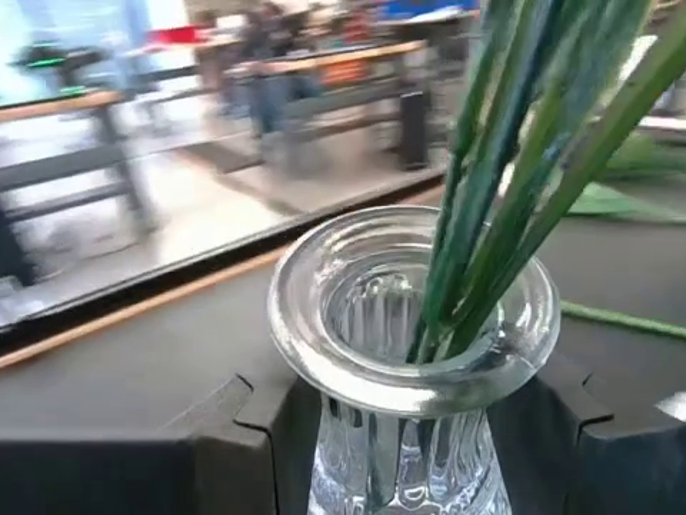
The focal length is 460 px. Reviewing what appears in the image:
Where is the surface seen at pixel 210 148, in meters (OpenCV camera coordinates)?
(-1.428, -1.183, 5.070)

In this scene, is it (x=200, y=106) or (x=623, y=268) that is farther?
(x=200, y=106)

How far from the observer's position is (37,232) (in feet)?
10.16

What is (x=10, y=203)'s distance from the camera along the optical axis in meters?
2.67

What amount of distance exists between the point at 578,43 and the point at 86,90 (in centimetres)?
331.8

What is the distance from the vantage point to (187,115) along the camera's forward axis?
4620mm

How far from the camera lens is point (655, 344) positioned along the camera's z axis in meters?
0.28

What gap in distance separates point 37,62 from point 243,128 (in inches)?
84.10

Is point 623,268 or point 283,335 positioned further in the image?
point 623,268

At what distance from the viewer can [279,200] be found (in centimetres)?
344.1

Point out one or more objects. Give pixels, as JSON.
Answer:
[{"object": "clear glass vase", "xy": [413, 329]}]

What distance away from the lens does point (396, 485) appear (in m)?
0.10

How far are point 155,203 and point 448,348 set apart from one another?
3.96 metres

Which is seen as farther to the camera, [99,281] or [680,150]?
[99,281]

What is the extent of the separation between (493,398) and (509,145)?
0.135ft

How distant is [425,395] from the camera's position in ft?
0.25

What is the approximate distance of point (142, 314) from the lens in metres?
0.40

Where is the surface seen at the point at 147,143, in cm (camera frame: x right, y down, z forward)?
(-186.7, -108.9, 449.4)
